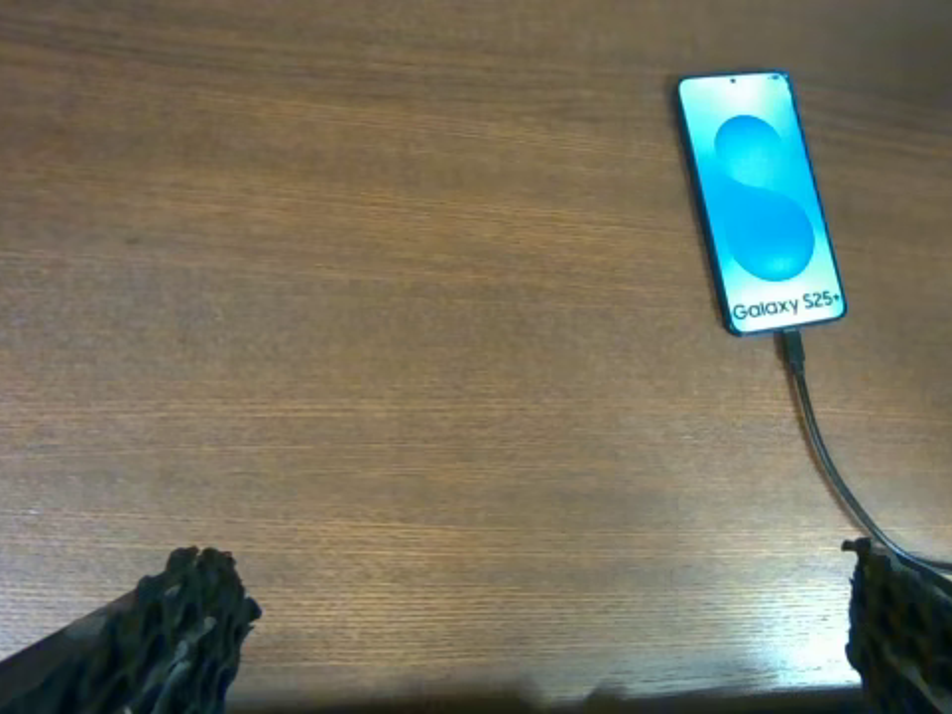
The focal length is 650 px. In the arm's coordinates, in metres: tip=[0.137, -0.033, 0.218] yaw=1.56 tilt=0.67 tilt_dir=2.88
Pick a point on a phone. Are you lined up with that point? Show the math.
Phone: pixel (774, 260)
Where the gripper would land if lowered straight down: (456, 511)
Gap right in the image ≈ 0.175 m
Gap up in the image ≈ 0.142 m
Image right, in the arm's axes = (cos(yaw), sin(yaw)) = (cos(1.56), sin(1.56)) = (0.011, 1.000)
Image up, in the arm's axes = (-sin(yaw), cos(yaw)) = (-1.000, 0.011)
Move = gap right × image right + gap up × image up = 0.175 × (0.011, 1.000) + 0.142 × (-1.000, 0.011) = (-0.140, 0.177) m
Target = tip + move = (0.137, -0.033) + (-0.140, 0.177) = (-0.003, 0.144) m
Length of the move = √((-0.140)² + 0.177²) = 0.226 m
Lined up (within 0.02 m)? 0.226 ≥ 0.02, so no
